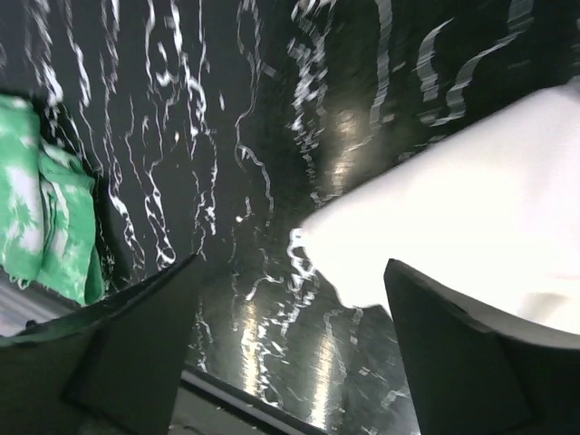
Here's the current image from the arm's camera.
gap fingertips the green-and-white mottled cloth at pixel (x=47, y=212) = 38.2 cm
